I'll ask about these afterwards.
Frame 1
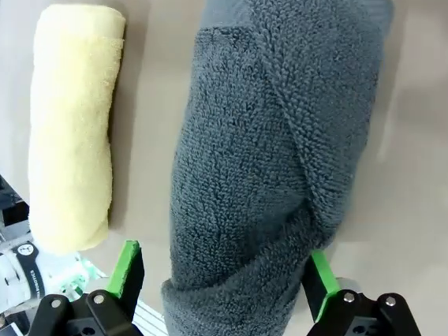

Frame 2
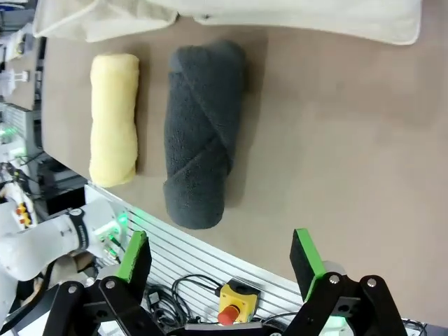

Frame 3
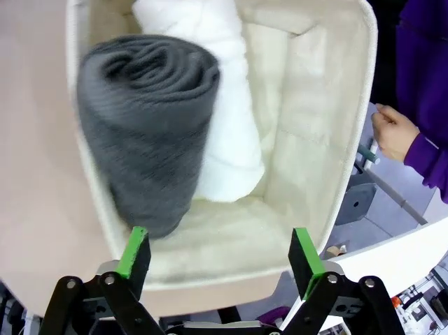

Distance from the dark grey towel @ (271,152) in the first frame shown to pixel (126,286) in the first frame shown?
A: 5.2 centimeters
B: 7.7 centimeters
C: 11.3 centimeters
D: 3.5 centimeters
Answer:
B
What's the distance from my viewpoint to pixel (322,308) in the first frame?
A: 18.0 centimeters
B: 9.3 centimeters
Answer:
B
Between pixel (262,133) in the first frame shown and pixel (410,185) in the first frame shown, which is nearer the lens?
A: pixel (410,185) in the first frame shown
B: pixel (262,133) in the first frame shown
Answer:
B
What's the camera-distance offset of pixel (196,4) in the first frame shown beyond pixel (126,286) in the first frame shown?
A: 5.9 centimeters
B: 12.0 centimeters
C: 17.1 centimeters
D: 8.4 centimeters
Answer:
D
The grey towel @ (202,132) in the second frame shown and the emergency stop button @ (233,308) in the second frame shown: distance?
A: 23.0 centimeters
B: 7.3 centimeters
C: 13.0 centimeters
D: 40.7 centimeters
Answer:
D
